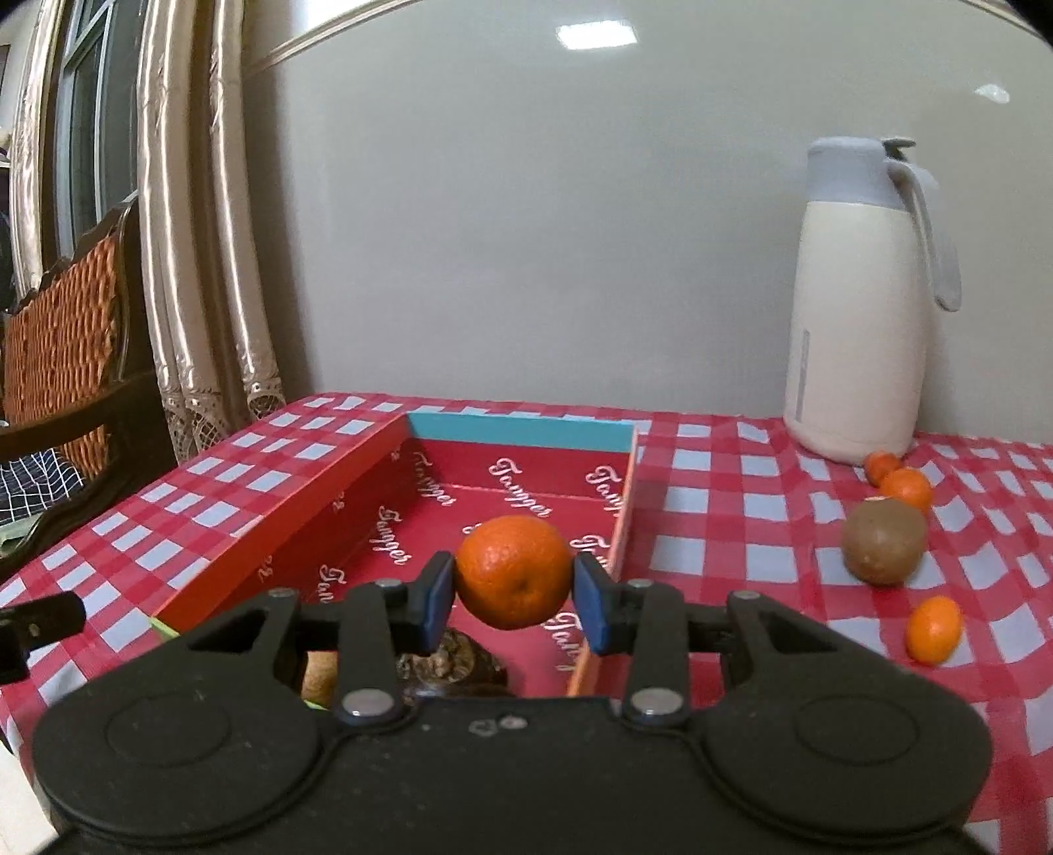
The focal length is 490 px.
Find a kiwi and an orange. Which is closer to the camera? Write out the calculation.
Kiwi: at (882, 533), depth ≈ 20.4 cm
Orange: at (513, 577), depth ≈ 12.5 cm
Depths: 12.5 < 20.4
Closer: orange
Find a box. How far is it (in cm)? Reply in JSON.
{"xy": [422, 479], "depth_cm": 36.6}
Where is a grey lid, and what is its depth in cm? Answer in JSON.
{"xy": [846, 168], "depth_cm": 26.2}
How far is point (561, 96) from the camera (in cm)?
42.7
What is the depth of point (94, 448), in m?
0.671
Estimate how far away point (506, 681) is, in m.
0.188
